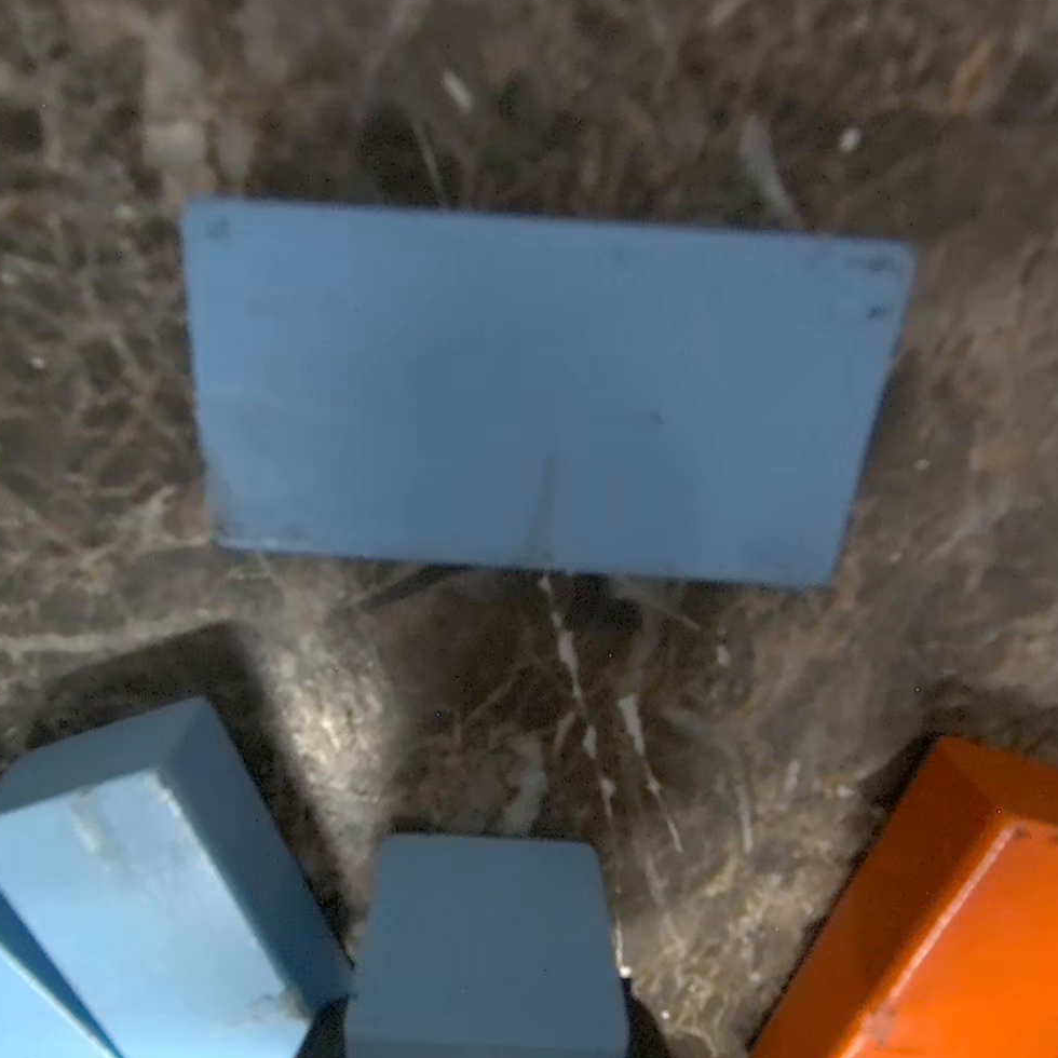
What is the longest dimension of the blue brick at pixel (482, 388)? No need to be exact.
6 cm
